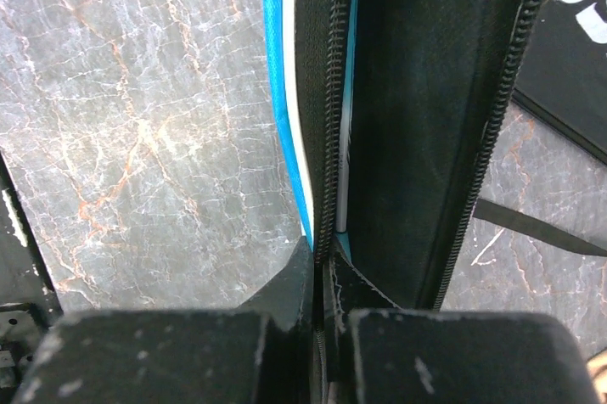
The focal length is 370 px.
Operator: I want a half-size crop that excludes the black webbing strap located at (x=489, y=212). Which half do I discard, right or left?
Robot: right
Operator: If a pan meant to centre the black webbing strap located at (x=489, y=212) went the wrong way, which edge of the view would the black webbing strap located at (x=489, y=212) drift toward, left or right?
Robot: right
